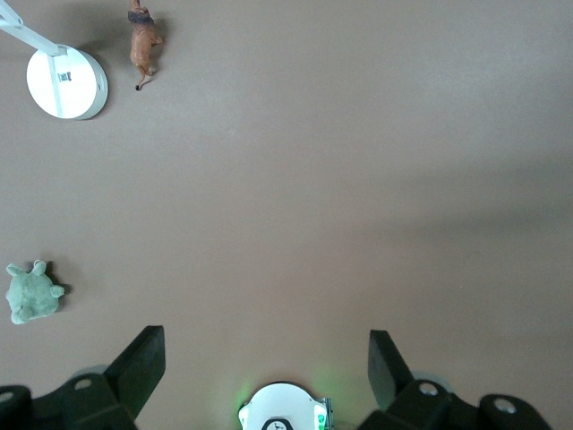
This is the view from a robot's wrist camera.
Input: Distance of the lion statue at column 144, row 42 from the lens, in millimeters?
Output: ~538 millimeters
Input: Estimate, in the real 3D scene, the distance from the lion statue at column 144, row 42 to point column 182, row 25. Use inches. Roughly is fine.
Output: ~3 inches
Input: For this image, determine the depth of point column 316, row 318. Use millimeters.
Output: ~696 millimeters
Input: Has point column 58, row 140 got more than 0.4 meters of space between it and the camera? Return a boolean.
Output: true
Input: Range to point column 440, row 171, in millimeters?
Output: ~621 millimeters
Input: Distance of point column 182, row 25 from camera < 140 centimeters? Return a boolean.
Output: true
